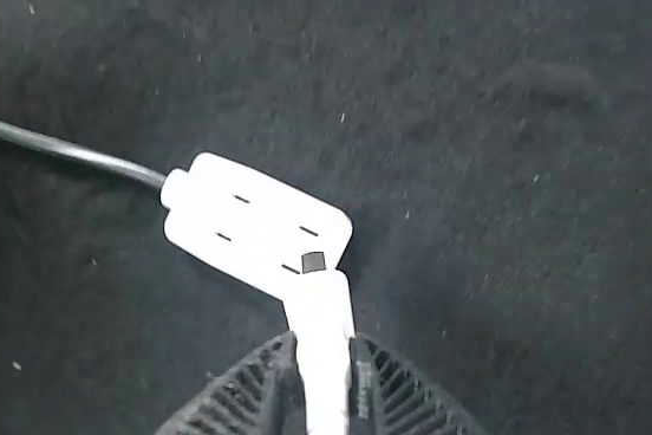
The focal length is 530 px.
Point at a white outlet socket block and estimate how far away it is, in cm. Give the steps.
Pixel: (247, 224)
Edge pixels: (227, 274), (272, 179)
Size in the image = √((272 − 227)² + (274 − 179)²) = 105 px
Real size ≈ 3.0 cm
Depth = focal length × real size ÷ size in the image = 530 × 3.0 ÷ 105 = 15.1 cm
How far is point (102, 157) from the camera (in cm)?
17.1
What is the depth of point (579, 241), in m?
0.172
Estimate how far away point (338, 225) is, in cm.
15.4
